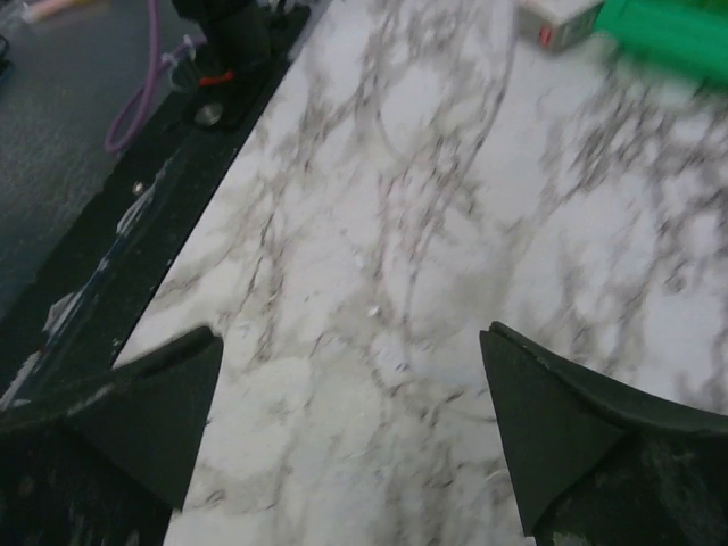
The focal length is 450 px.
Operator: Depth of the point at (356, 338) minus depth of the point at (569, 451), in mm? Reply in plain English.
Robot: Roughly 210 mm farther from the camera.
Operator: For the log: distance between the point at (505, 317) and the point at (249, 407), in mm? Reply in plain English.
Robot: About 173 mm apart.
Operator: Give me the depth of the point at (158, 361). [mm] Reply in plain English.
Robot: I'd estimate 110 mm.
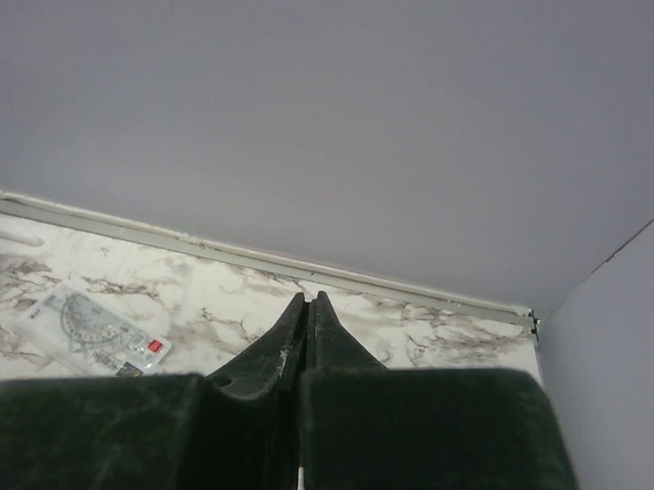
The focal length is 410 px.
Operator: Depth of the point at (624, 374) minus depth of the point at (506, 413), in mm? Reply in plain English.
Robot: Roughly 430 mm farther from the camera.
Operator: For the log: distance between the point at (506, 413) and the point at (624, 374), in mm? Reply in plain English.
Robot: About 559 mm apart.
Operator: Give me the depth of the point at (499, 263). [mm] Reply in plain English.
Robot: I'd estimate 561 mm.
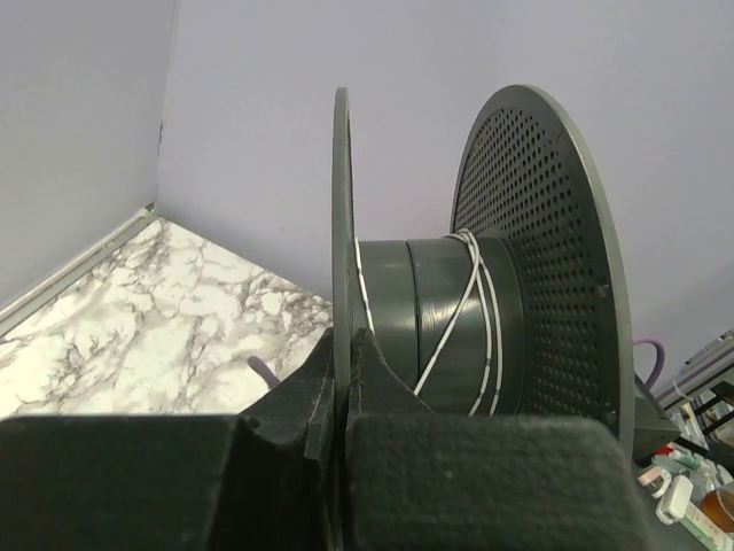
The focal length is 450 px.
Operator: Depth of the point at (231, 59) minus depth of the point at (609, 21), in mm? Reply in plain English.
Robot: Roughly 149 mm farther from the camera.
Operator: For the log: distance between the point at (179, 320) and the point at (374, 116), in mm? Reply in plain English.
Robot: About 446 mm apart.
Operator: Give me the depth of the point at (374, 116). [mm] Reply in plain English.
Robot: I'd estimate 698 mm.
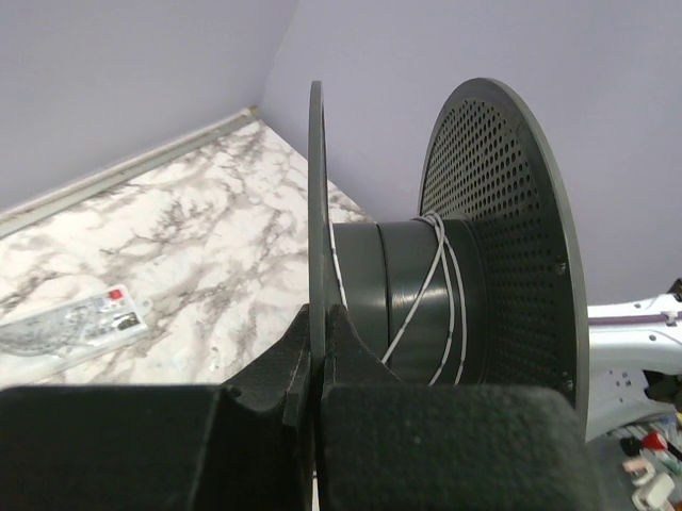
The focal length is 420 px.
Operator: For the log: distance between the point at (620, 468) and the point at (526, 344), in mm? Reply in plain English.
Robot: About 960 mm apart.
Operator: Give me the depth of the point at (636, 493). [mm] Reply in plain English.
Robot: I'd estimate 818 mm.
